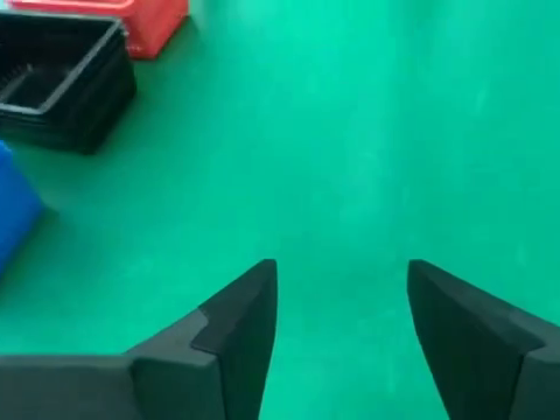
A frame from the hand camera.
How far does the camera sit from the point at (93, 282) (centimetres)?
26.9
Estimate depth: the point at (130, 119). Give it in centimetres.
35.6
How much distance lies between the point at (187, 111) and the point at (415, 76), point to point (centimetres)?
20.5
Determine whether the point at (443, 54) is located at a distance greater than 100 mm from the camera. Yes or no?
Yes.
